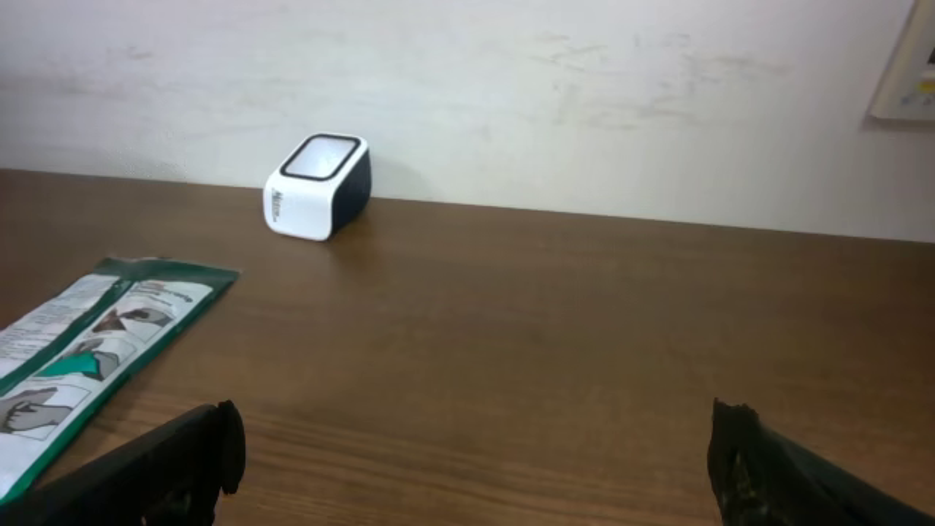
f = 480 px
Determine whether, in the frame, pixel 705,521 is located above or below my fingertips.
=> below
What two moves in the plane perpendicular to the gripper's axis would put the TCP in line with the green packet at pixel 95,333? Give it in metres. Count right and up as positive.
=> -0.279, -0.126
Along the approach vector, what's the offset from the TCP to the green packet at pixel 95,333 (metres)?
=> 0.226
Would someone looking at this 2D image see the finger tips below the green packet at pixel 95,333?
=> yes
